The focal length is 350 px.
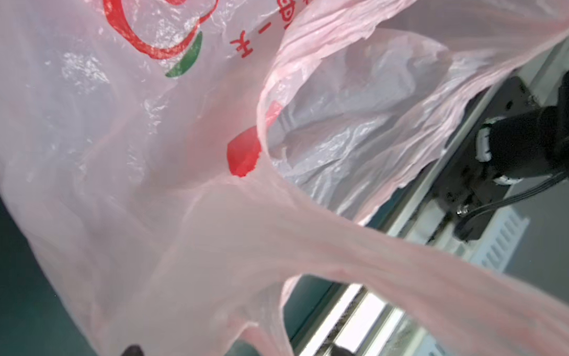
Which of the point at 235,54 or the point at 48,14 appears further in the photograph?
the point at 235,54

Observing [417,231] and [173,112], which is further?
[417,231]

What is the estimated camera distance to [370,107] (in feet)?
0.888

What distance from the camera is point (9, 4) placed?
134 millimetres

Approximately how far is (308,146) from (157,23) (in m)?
0.129

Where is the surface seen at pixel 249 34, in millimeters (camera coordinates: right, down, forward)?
(-22, -78, 203)

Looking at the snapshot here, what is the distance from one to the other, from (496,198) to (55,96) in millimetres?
408

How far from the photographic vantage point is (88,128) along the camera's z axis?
0.528ft

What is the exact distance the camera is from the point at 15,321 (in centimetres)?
20.9

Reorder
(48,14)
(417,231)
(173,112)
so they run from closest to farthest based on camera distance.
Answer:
(48,14)
(173,112)
(417,231)

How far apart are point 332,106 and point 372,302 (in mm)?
170

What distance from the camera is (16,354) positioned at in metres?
0.207

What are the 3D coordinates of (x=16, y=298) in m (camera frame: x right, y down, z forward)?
(-0.177, 0.074, 0.211)

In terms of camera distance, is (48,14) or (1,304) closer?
(48,14)

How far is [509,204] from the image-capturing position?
38.3cm

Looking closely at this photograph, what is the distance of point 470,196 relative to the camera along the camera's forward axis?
38.5cm

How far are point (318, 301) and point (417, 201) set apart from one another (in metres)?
0.137

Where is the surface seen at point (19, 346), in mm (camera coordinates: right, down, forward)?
(-173, 103, 209)

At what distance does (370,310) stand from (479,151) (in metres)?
0.195

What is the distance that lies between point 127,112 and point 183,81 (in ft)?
0.118

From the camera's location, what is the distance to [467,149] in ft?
1.280

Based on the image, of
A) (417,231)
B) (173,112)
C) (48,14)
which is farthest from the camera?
(417,231)

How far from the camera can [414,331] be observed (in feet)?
1.125
